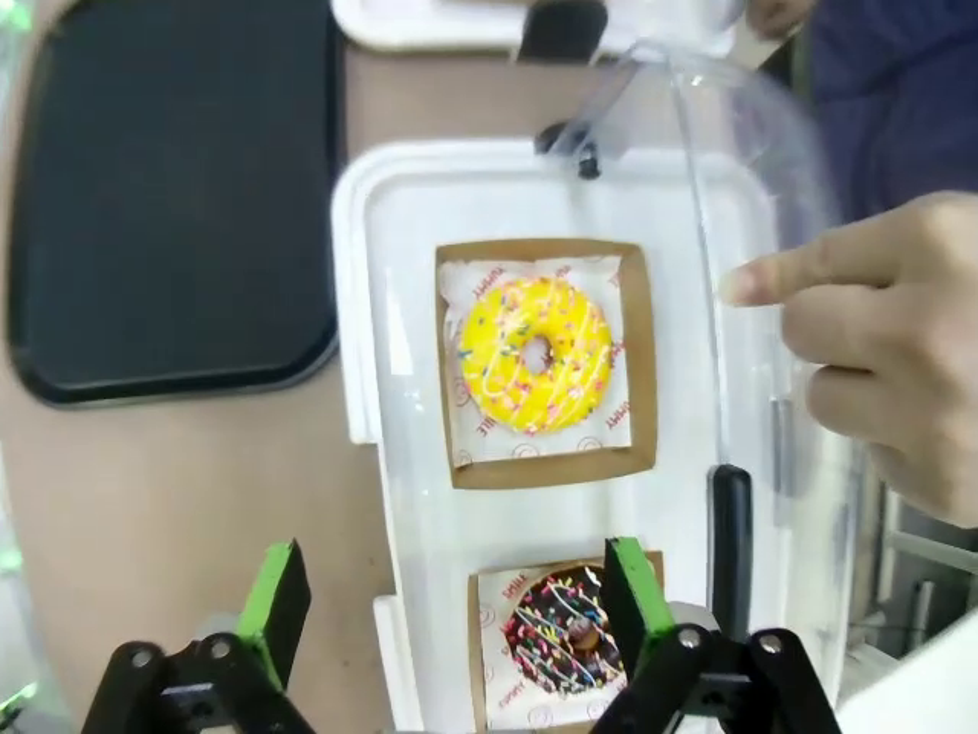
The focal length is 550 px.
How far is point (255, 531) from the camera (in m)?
0.329
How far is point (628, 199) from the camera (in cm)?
36.2
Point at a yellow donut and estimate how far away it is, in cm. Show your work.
Pixel: (547, 401)
Opposite edges: (535, 280), (535, 433)
Apparent span = 433 - 280 = 153 px
Actual span ≈ 8.9 cm
Depth = focal length × actual span / apparent span = 550 × 8.9 / 153 = 32.0 cm
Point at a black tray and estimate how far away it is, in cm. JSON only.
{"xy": [181, 156], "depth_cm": 31.7}
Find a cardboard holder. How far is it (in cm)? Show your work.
Pixel: (596, 465)
Opposite edges: (539, 239), (553, 485)
Apparent span = √((553 - 539)² + (485 - 239)²) = 246 px
Actual span ≈ 14.9 cm
Depth = focal length × actual span / apparent span = 550 × 14.9 / 246 = 33.3 cm
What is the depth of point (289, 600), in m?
0.118
